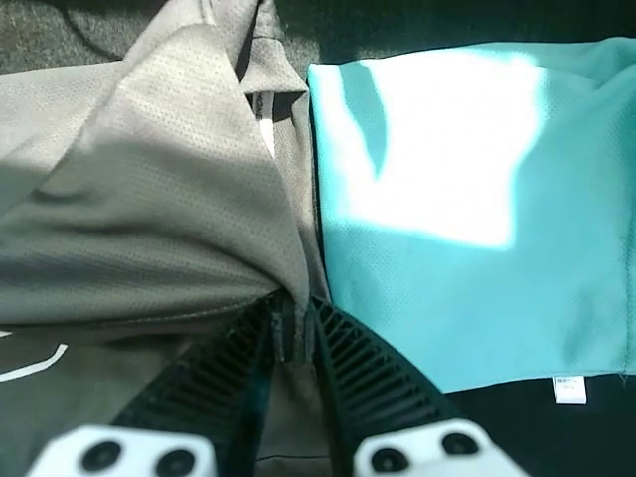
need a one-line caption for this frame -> A gripper pinches grey fabric beside a folded teal cloth in patchy sunlight.
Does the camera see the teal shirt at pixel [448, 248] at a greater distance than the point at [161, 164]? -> yes
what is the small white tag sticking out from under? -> The folded teal cloth
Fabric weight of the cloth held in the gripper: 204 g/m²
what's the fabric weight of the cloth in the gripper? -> 204 g/m²
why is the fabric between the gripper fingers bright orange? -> It isn't orange, it's grey.
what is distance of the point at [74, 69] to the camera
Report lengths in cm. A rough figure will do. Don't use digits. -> eighteen centimetres
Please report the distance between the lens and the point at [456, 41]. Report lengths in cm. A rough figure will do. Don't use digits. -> twenty centimetres
